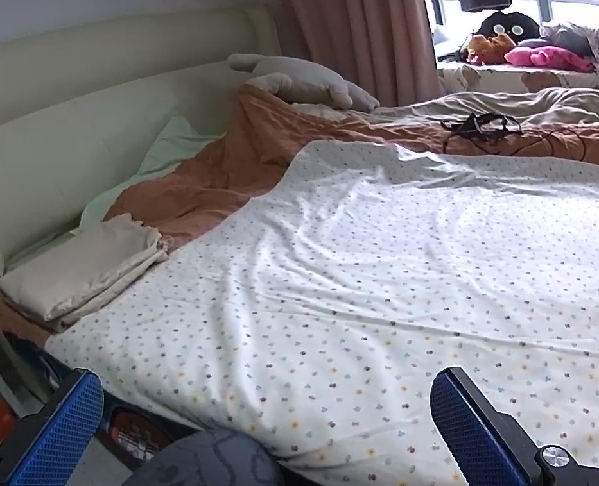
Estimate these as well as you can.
How far away from the viewer does point (362, 11) sit?
(A) 109 centimeters
(B) 164 centimeters
B
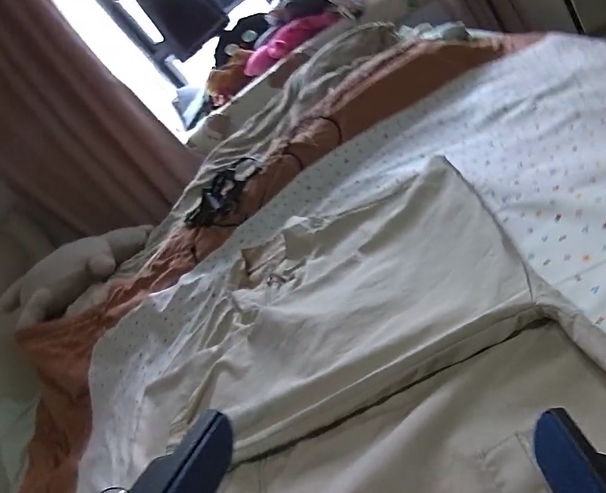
How far away from the viewer does point (207, 336) sit?
(A) 45 centimeters
(B) 65 centimeters
B
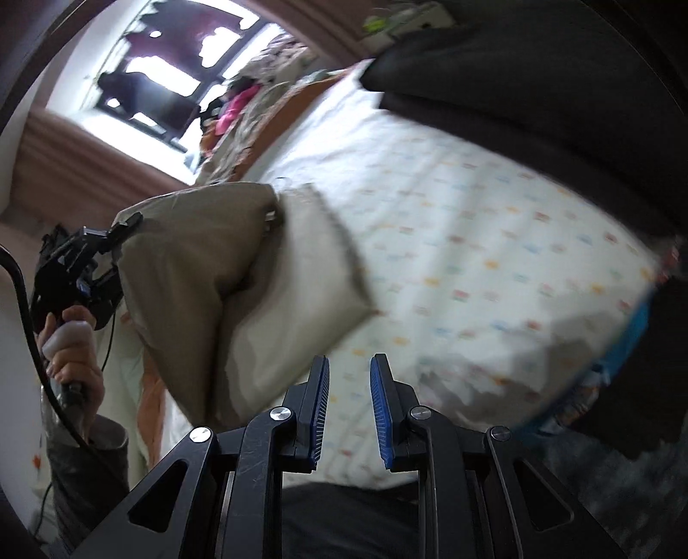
How far away from the viewer does point (123, 351) sit?
(A) 112 centimeters
(B) 200 centimeters
(C) 62 centimeters
A
